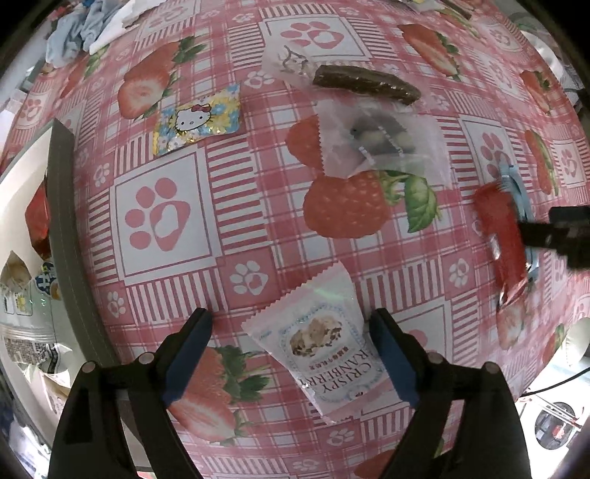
The camera sees the spot at (x=343, y=64) at a depth of fourteen centimetres.
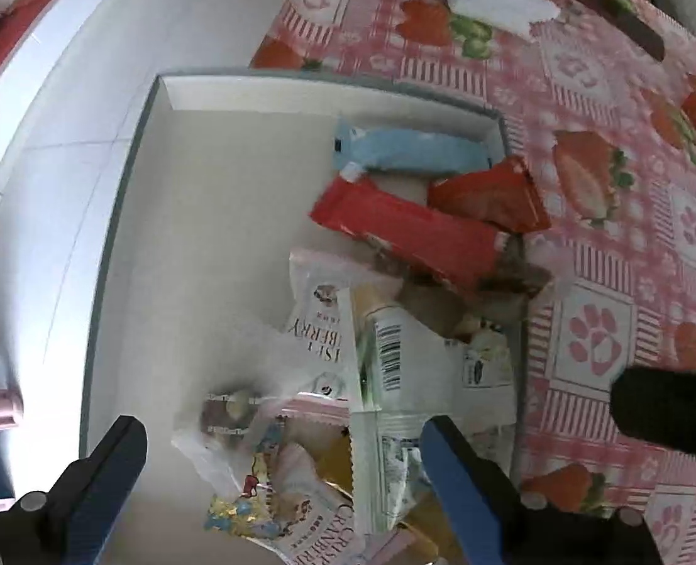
The camera sees the spot at (x=16, y=386) at a depth of seventy-two centimetres.
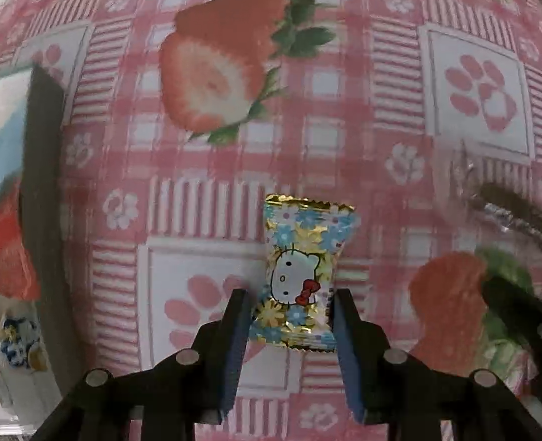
The camera sees the spot at (x=157, y=54) at a depth of fourteen centimetres.
